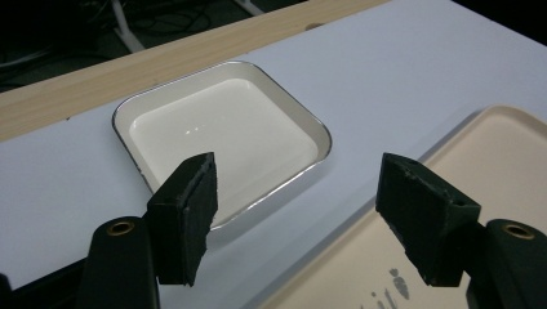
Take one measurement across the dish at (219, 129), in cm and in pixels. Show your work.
True size ≈ 15.4 cm
Edge pixels: (146, 180), (288, 93)
Size in pixels = sqrt((288 - 146)^2 + (180 - 93)^2) = 167 px
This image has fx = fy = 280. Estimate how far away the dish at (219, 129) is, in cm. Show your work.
Depth = focal length * true size / size in pixels = 280 * 15.4 / 167 = 25.8 cm
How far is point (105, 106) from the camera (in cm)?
27.3
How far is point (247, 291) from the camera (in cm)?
19.0
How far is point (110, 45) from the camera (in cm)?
140.6
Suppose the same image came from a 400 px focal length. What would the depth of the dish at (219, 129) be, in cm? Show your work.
Depth = focal length * true size / size in pixels = 400 * 15.4 / 167 = 36.9 cm
